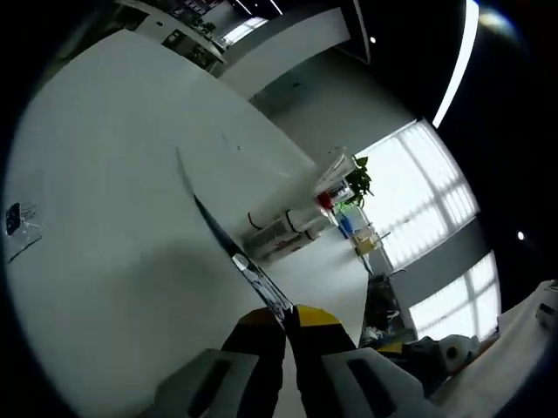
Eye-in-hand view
Okay, how far behind point 334,250 does point 226,79 sit? Write numbers in words. One thousand one hundred forty-five millimetres.
How distant is point 396,320 from point 404,305? Write numbers in words. Five hundred twenty-eight millimetres.
quick q: point 207,294 under 100 millimetres from the cam? No.
Between point 367,190 and point 169,138, which is at greater depth? Point 367,190.
